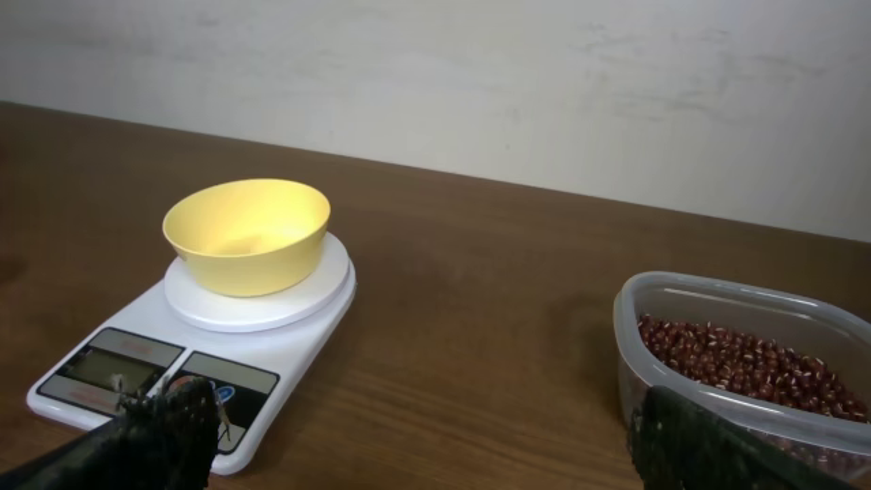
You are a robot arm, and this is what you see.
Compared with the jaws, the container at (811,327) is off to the right.
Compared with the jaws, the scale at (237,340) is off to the left.
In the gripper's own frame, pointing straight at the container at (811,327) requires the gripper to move down.
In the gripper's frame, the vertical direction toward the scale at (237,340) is down.
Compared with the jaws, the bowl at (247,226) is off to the left.
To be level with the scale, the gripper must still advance 178 mm.
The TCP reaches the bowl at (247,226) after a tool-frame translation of 163 mm left, 75 mm down and 283 mm forward.
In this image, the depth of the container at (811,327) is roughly 294 mm.
